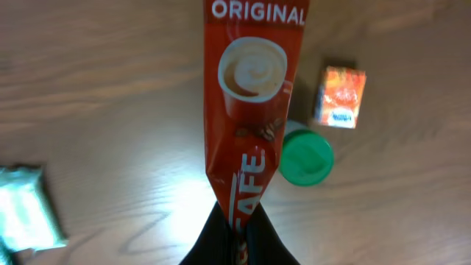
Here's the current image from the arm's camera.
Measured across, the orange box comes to 56 mm.
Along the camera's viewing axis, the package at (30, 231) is 333 mm out.
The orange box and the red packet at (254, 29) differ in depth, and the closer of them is the red packet.
